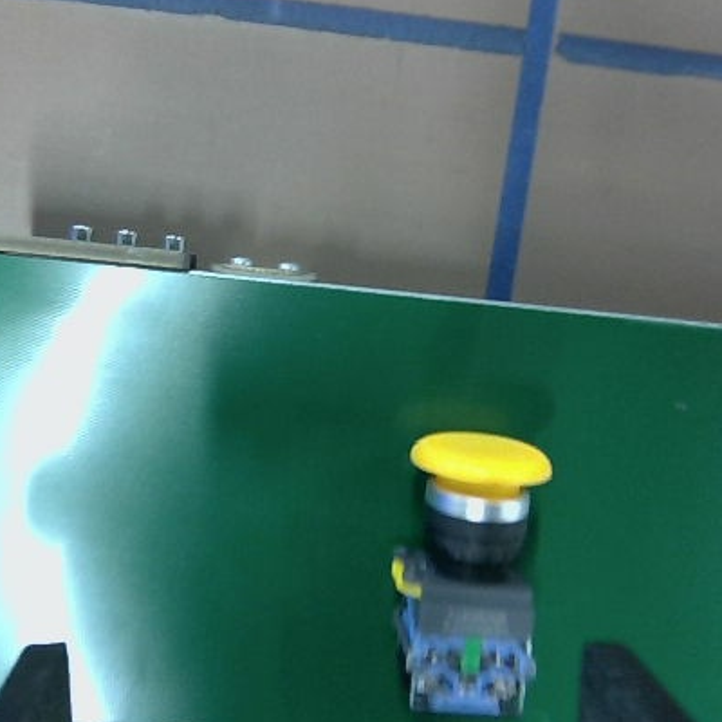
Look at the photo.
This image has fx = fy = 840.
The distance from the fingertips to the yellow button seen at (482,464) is 10.4 centimetres.
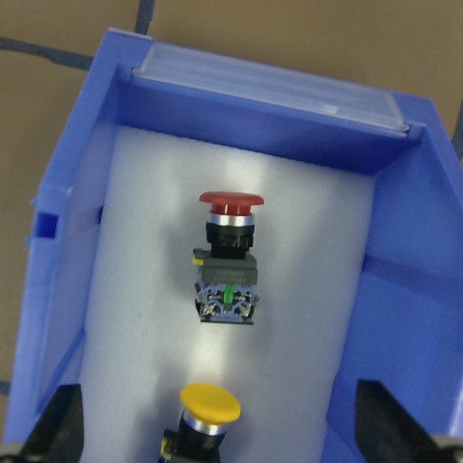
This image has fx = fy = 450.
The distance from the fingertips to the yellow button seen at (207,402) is 12.5 centimetres.
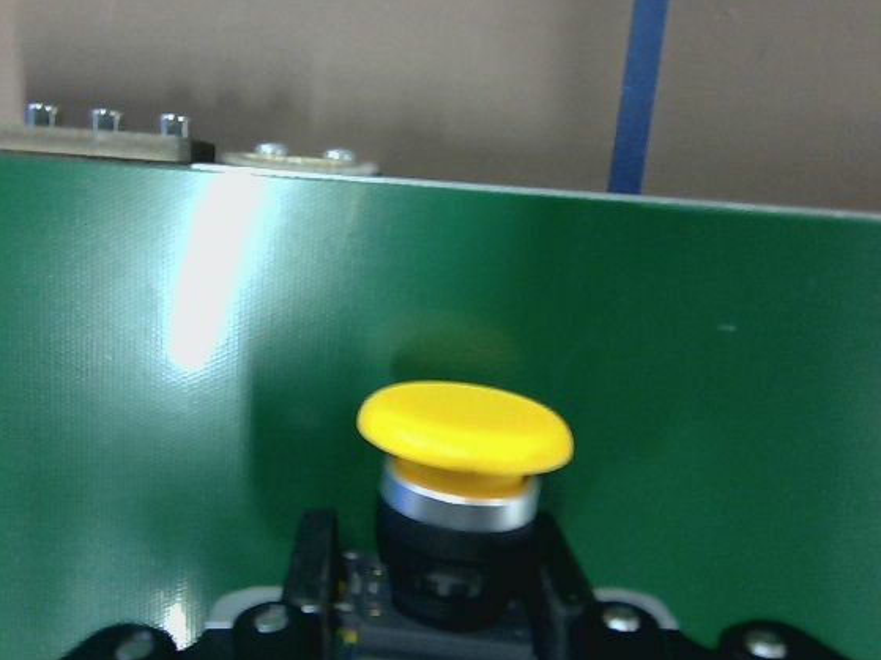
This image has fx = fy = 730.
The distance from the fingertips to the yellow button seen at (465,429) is 3.9 centimetres.
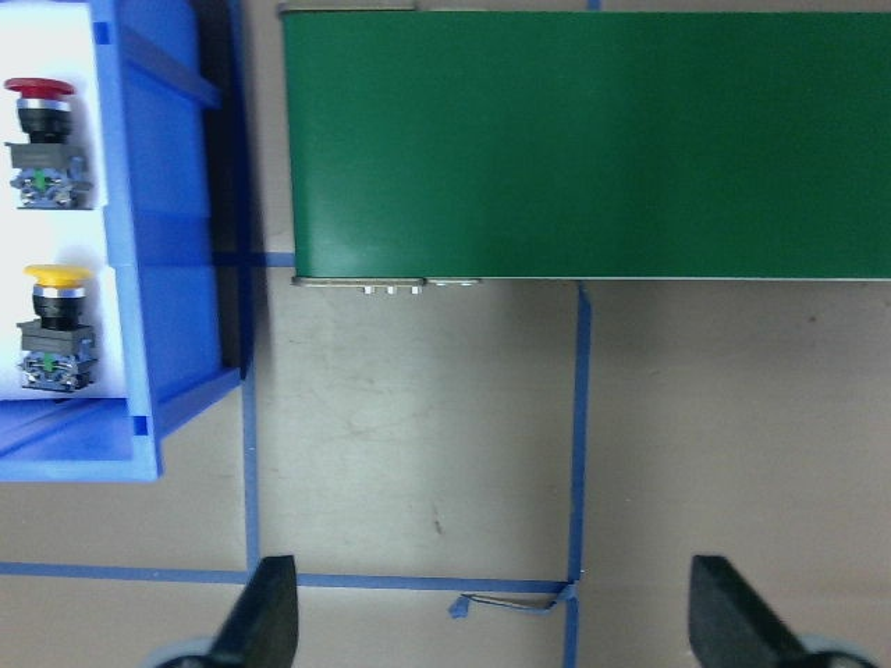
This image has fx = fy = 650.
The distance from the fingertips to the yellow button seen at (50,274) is 37.2 centimetres.
